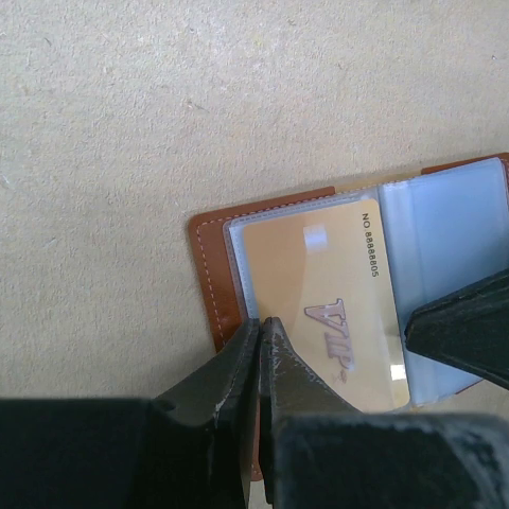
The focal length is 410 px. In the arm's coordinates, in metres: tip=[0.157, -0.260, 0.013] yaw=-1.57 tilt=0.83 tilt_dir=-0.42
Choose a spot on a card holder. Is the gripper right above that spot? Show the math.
Card holder: at (211, 264)
Going straight down, the gripper lands at: (251, 321)
Offset right in the image ≈ -0.015 m
Offset up in the image ≈ 0.022 m
Image right, in the arm's axes = (cos(yaw), sin(yaw)) = (cos(-1.57), sin(-1.57)) = (0.001, -1.000)
Image up, in the arm's axes = (-sin(yaw), cos(yaw)) = (1.000, 0.001)
Move = offset right * image right + offset up * image up = -0.015 * (0.001, -1.000) + 0.022 * (1.000, 0.001) = (0.022, 0.015) m
Goal = tip + move = (0.157, -0.260) + (0.022, 0.015) = (0.179, -0.245) m
Distance to move = sqrt(0.022^2 + 0.015^2) = 0.027 m
Lined up (within 0.02 m)? 0.027 >= 0.02, so no
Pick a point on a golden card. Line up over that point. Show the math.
Golden card: at (320, 308)
Going straight down, the gripper lands at: (251, 321)
Offset right in the image ≈ 0.025 m
Offset up in the image ≈ 0.005 m
Image right, in the arm's axes = (cos(yaw), sin(yaw)) = (cos(-1.57), sin(-1.57)) = (0.001, -1.000)
Image up, in the arm's axes = (-sin(yaw), cos(yaw)) = (1.000, 0.001)
Move = offset right * image right + offset up * image up = 0.025 * (0.001, -1.000) + 0.005 * (1.000, 0.001) = (0.005, -0.025) m
Goal = tip + move = (0.157, -0.260) + (0.005, -0.025) = (0.162, -0.285) m
Distance to move = sqrt(0.005^2 + (-0.025)^2) = 0.025 m
Lined up before moving (within 0.02 m)? 0.025 >= 0.02, so no
